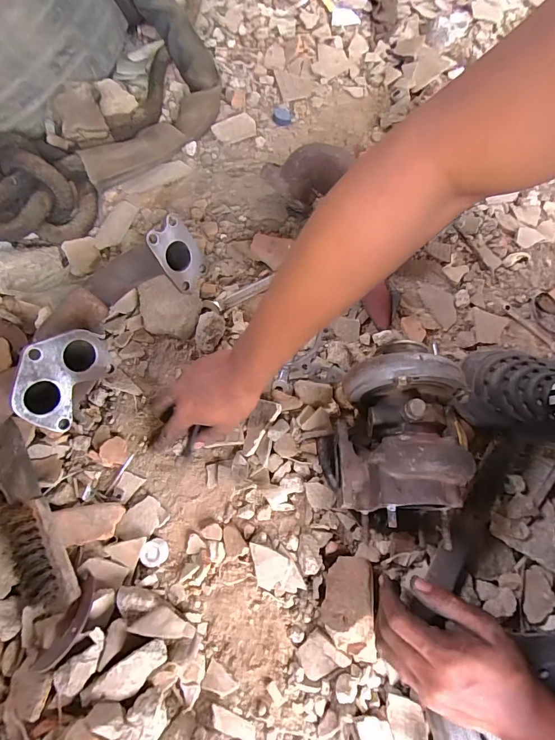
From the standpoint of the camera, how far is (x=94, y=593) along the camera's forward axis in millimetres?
419

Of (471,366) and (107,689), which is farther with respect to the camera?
(471,366)

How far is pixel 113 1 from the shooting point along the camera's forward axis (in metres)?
0.631

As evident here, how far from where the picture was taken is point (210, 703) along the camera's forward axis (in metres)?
0.414

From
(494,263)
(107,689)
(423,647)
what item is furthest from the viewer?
(494,263)

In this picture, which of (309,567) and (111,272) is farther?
(111,272)

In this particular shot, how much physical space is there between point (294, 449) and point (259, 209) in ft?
1.223

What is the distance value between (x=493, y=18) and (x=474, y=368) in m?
0.839

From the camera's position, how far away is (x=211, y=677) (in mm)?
423

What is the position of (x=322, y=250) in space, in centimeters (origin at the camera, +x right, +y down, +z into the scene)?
(3.3, -8.7, 28.5)

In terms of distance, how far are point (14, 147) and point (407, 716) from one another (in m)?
0.811

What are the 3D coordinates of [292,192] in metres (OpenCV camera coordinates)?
(0.022, -0.249, 0.549)

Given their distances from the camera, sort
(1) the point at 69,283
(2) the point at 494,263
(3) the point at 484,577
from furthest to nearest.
(2) the point at 494,263, (1) the point at 69,283, (3) the point at 484,577

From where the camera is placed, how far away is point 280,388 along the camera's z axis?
0.517 meters

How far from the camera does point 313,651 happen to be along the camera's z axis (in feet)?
1.370

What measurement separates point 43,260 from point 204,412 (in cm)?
33.3

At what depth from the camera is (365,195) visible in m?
0.258

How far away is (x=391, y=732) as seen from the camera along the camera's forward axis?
0.385 meters

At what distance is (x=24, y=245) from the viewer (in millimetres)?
561

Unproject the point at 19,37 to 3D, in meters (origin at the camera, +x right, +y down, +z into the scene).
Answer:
(-0.339, -0.436, 0.514)

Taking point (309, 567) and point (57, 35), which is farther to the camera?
point (57, 35)

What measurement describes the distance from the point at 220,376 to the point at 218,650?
11.84 inches

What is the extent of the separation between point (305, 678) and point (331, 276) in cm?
41.0
